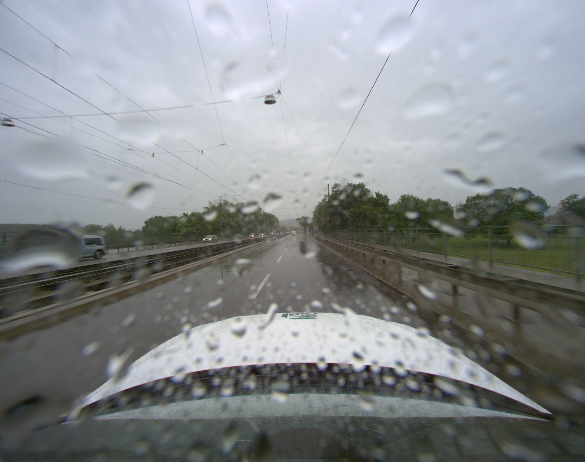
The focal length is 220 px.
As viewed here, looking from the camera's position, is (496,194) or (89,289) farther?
(496,194)

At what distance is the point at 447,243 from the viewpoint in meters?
9.88

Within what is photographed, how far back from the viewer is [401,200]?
65.9m

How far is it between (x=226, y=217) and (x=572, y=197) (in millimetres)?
110654

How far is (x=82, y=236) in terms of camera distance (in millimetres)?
15067

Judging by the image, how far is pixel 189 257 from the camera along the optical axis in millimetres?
13550

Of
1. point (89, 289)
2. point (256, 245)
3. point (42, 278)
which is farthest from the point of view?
point (256, 245)

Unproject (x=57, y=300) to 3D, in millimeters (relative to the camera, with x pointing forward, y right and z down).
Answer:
(4900, -5348, 1560)

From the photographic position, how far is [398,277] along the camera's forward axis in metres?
6.38

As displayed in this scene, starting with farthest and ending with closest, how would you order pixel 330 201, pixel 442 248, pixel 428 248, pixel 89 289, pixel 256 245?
pixel 330 201
pixel 256 245
pixel 428 248
pixel 442 248
pixel 89 289

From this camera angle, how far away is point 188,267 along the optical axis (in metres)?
9.04

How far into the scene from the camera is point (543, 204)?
4858 cm

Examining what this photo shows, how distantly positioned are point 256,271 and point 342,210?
35.1 m

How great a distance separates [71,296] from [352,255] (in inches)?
427

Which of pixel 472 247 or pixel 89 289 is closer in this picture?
pixel 89 289

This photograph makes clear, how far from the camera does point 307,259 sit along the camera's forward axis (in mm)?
11651

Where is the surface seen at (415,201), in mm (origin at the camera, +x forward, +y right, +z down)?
(61750, 33516, -7959)

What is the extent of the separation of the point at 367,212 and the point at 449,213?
37320mm

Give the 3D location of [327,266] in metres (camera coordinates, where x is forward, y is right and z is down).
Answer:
(9.38, 1.31, 1.53)

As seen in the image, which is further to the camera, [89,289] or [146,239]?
[146,239]

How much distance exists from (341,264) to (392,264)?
82.8 inches

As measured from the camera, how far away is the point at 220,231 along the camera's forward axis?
6624 cm

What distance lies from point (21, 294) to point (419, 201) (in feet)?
233
